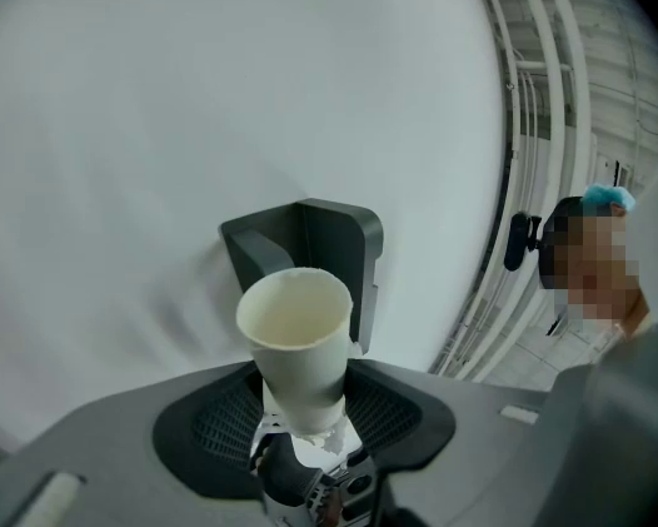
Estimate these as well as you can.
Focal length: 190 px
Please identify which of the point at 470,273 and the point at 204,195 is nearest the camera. the point at 204,195
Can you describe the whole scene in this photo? A gripper with dark, textured fingers is in front of a pale wall, with a white cup between its fingers and a dark grey holder just behind. To the right are white pipes and a person wearing a dark cap, whose face is pixelated. The view is curved, as if through a wide-angle lens.
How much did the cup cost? Can't tell from the photo
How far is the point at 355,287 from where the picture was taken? 6.4 inches
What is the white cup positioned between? The two dark gripper fingers
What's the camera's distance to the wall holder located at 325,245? 7.0 inches
